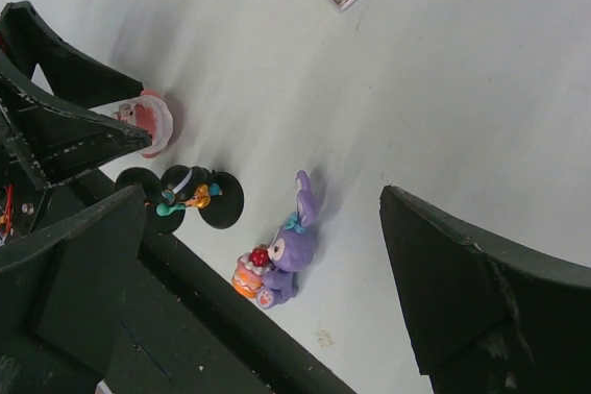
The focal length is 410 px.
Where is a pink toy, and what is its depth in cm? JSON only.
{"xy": [146, 113], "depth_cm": 34.7}
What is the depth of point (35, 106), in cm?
26.6
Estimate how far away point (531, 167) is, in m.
0.230
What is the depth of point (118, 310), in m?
0.122
